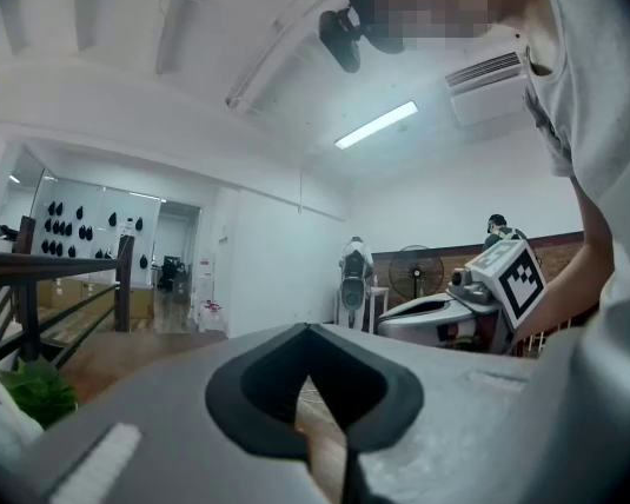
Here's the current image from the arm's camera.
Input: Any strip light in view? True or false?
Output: true
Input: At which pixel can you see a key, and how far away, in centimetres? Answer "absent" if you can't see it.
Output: absent
